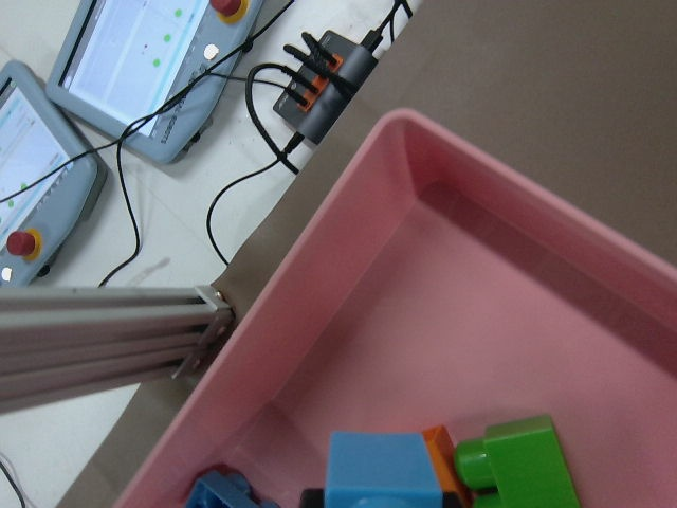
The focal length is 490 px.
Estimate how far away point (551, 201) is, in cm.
20.5
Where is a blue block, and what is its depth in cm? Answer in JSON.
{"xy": [374, 470], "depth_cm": 12.8}
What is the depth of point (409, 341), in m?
0.322
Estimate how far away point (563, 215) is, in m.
0.208
